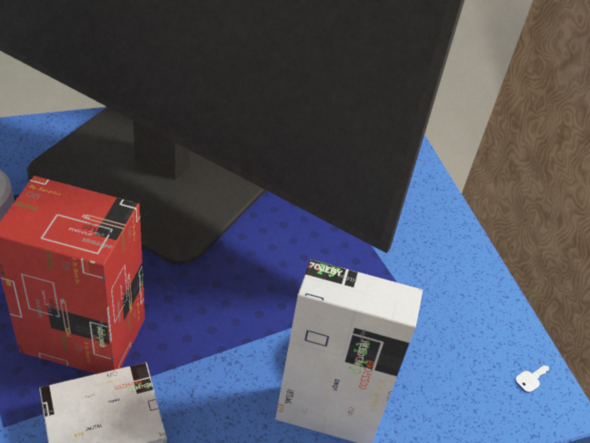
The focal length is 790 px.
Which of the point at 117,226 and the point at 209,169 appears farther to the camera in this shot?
the point at 209,169

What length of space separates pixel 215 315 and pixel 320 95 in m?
0.237

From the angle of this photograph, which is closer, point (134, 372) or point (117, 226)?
point (117, 226)

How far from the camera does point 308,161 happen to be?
2.337ft

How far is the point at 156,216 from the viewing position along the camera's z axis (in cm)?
81.7

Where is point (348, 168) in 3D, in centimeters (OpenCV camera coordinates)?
(4.7, -4.7, 69.0)

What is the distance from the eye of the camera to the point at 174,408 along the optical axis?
68.2 cm

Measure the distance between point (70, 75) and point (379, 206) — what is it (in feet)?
1.186

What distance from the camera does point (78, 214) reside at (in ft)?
2.013

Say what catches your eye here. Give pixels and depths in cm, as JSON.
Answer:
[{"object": "box", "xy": [72, 274], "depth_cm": 60.0}, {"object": "monitor", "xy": [233, 104], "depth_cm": 72.1}, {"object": "key", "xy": [530, 379], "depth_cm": 73.7}]

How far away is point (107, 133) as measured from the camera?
2.938 ft

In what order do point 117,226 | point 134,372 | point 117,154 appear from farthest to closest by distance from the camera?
point 117,154, point 134,372, point 117,226

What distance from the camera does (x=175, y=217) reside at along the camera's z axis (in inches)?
32.25

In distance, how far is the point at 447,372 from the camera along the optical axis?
0.737 metres

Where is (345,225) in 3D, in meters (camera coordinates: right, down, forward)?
(0.047, 0.004, 0.737)

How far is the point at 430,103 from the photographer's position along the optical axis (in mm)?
602

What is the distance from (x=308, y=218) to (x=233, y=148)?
0.137 m

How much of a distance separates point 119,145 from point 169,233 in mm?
143
